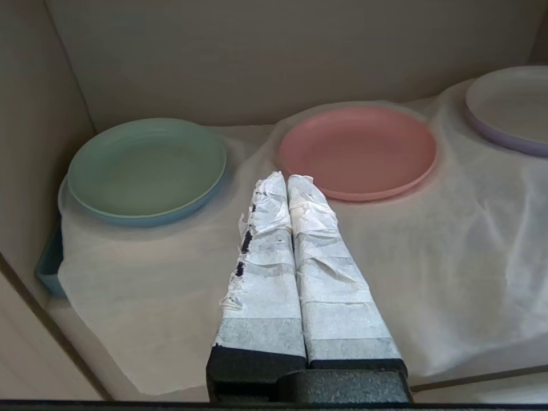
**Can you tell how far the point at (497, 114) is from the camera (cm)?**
54

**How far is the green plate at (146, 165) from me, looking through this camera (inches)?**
19

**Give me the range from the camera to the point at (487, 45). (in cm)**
66

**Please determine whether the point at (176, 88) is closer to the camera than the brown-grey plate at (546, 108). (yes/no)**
No

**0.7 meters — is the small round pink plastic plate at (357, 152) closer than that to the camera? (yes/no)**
Yes

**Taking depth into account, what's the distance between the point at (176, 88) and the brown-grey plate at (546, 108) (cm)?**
56

